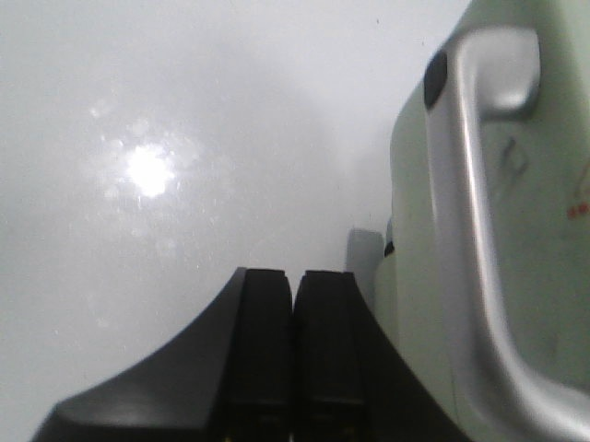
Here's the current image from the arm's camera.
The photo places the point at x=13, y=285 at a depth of 28.7 centimetres.
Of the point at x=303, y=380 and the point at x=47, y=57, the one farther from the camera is the point at x=47, y=57.
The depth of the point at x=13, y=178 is 31.2 centimetres.
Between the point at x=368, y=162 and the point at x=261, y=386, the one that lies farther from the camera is the point at x=368, y=162.
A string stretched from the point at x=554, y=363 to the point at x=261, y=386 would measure 10.9 centimetres.
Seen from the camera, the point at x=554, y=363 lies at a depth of 14.0 centimetres.
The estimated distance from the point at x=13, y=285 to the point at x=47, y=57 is 18.1 centimetres.
